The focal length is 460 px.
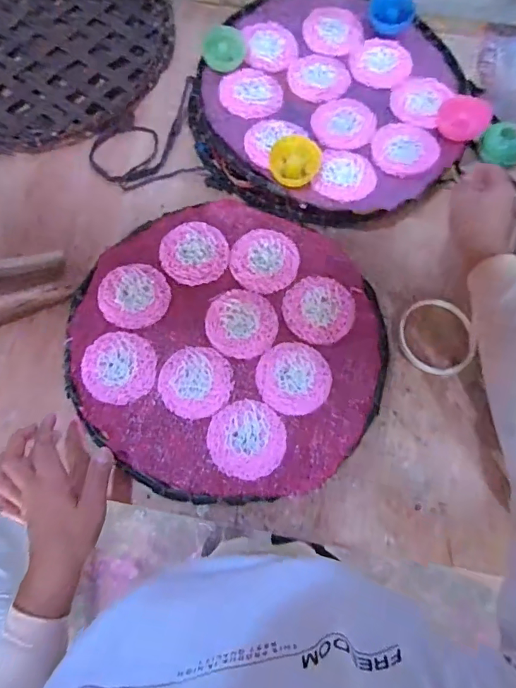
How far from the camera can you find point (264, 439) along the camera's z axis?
487 millimetres

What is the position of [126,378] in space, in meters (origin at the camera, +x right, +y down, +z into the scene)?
(-0.146, 0.038, 0.503)

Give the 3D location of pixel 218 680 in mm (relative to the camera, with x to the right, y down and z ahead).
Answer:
(-23, 195, 267)

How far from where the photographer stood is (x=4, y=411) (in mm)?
501

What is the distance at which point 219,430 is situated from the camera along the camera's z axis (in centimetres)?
48.6

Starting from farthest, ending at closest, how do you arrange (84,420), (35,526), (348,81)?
(348,81)
(84,420)
(35,526)

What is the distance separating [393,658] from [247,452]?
0.825 ft

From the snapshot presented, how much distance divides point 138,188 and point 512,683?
0.60 m

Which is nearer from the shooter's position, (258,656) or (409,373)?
(258,656)

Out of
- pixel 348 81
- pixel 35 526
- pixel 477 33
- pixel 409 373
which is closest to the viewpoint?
pixel 35 526

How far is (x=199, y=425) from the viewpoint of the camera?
48.8 centimetres

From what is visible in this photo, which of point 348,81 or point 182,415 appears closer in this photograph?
point 182,415

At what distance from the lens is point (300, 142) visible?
554mm

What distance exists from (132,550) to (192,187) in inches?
42.75

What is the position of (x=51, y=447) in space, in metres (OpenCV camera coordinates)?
(-0.195, 0.097, 0.427)

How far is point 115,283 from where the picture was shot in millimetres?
535

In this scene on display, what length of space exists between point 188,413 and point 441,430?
10.99 inches

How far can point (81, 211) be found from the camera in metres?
0.59

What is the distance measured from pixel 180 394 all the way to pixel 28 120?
0.45 metres

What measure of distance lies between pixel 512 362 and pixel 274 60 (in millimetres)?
507

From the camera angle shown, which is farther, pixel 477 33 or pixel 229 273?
pixel 477 33

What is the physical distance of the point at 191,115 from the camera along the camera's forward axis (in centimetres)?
63.5

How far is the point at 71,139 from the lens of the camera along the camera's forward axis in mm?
617
